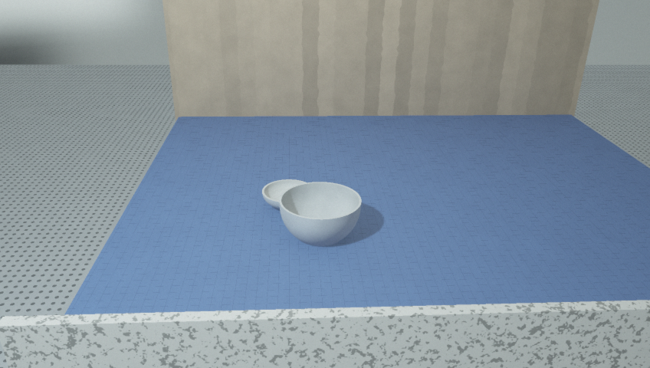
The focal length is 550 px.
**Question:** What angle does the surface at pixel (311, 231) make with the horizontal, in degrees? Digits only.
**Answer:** 77

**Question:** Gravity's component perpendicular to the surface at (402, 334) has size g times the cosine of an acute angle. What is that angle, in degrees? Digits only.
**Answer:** 90

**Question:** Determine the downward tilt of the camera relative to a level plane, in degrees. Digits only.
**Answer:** 25

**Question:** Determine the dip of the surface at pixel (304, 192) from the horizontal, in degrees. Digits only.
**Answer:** 83

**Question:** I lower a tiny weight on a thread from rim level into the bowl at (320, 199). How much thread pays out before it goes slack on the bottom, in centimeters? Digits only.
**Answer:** 7.3

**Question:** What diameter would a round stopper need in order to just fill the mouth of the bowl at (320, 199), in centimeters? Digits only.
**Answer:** 15.8

